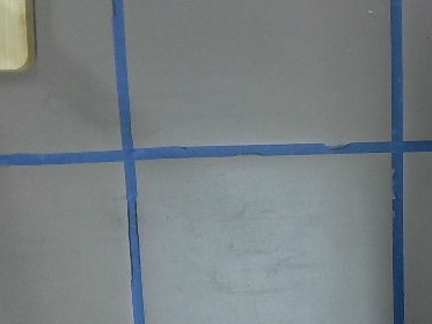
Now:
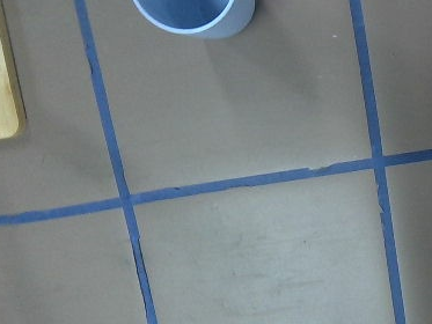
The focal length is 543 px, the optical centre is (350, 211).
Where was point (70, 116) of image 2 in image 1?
[82, 58]
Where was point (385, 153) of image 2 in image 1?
[405, 138]
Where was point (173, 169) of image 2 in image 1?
[183, 127]
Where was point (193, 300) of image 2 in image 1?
[184, 269]
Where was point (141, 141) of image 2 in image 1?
[154, 94]
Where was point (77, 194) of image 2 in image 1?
[76, 142]
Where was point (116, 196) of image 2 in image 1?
[118, 148]
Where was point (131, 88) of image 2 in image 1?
[152, 37]
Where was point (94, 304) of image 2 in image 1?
[76, 262]
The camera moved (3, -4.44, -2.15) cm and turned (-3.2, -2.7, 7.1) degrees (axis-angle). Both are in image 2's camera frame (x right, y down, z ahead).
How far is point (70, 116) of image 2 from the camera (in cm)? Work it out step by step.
Same point in image 1: (82, 58)
Lens distortion: small
Without the rotation = (82, 58) rotated by (3.2, 2.7, -7.1) degrees = (91, 61)
Parallax in y = 61 − 116 = -55 px
Pixels from centre = 61 − 211 = -150 px
Depth = (focal length × move down − pixels from centre × move ahead) / parallax = (543 × (-4.44) − (-150) × (-2.15)) / (-55) = (-2410.92 − 322.5) / (-55) = -2733.42 / (-55) = 49.7 cm
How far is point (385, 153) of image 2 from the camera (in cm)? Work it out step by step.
Same point in image 1: (405, 138)
Lens distortion: small
Without the rotation = (405, 138) rotated by (3.2, 2.7, -7.1) degrees = (420, 98)
Parallax in y = 98 − 153 = -55 px
Pixels from centre = 98 − 211 = -113 px
Depth = (focal length × move down − pixels from centre × move ahead) / parallax = (543 × (-4.44) − (-113) × (-2.15)) / (-55) = (-2410.92 − 242.95) / (-55) = -2653.87 / (-55) = 48.3 cm
